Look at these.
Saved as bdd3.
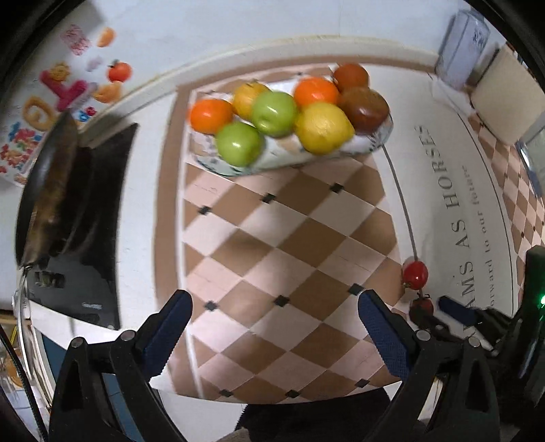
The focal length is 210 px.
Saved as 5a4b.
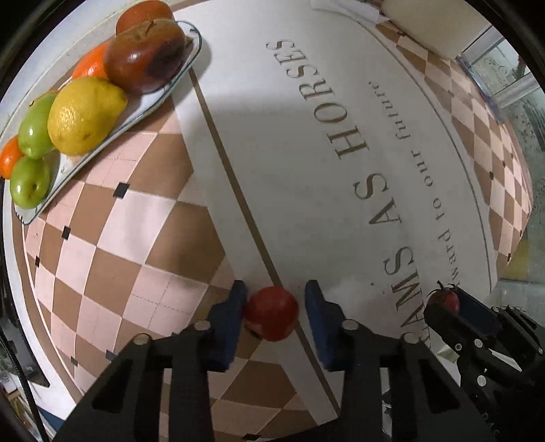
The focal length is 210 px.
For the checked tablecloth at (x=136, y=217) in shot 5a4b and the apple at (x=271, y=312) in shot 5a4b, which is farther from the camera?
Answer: checked tablecloth
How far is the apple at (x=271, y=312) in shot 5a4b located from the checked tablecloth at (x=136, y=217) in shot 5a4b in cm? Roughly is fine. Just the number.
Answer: 11
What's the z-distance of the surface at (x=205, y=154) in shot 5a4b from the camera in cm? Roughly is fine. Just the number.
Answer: 13
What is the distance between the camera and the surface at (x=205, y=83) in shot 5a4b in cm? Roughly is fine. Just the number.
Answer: 14
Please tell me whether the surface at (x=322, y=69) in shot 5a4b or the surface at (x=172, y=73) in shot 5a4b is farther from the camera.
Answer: surface at (x=322, y=69) in shot 5a4b
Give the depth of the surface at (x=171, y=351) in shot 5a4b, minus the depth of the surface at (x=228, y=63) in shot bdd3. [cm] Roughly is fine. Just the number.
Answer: -25
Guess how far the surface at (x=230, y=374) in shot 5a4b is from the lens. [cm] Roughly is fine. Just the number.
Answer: 12
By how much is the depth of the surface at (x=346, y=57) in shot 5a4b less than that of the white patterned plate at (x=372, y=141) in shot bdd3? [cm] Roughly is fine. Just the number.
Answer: 8
